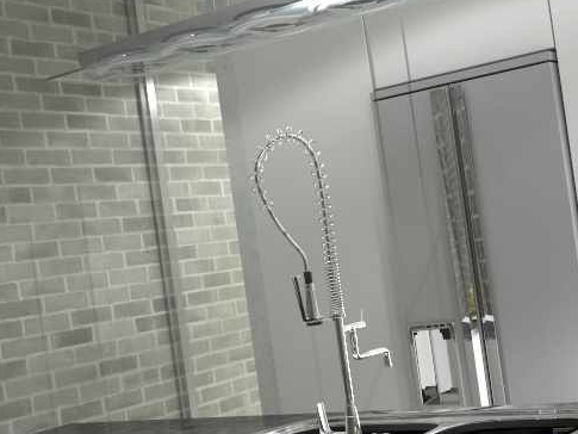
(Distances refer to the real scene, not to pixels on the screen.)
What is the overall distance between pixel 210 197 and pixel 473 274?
200 cm

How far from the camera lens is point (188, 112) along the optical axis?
5.51 m

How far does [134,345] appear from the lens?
546 cm

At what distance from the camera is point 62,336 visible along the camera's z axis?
5.11m

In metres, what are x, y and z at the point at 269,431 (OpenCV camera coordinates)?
(-0.05, 0.57, 2.84)

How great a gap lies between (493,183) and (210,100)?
6.86ft

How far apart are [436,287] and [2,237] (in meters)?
2.12

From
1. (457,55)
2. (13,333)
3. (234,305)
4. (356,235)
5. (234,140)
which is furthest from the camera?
(234,305)

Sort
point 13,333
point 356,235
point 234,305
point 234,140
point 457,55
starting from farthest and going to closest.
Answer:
point 234,305, point 13,333, point 234,140, point 356,235, point 457,55

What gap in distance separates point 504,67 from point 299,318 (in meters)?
1.35

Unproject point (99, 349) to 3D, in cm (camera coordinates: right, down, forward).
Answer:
(-92, 65, 528)

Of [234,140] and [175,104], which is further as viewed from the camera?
[175,104]

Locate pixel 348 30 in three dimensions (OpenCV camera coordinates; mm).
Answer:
(233, -725, 4118)

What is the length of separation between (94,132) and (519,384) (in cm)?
270

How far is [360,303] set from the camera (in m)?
4.14

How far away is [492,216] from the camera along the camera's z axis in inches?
147

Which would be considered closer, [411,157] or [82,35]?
[411,157]

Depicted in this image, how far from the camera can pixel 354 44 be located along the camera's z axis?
4102 millimetres

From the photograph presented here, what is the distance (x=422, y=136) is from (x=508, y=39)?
47 cm

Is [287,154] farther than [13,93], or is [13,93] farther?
[13,93]

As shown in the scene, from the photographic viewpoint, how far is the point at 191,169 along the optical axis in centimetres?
552

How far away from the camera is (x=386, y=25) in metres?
4.01

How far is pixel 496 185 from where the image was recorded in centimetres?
372
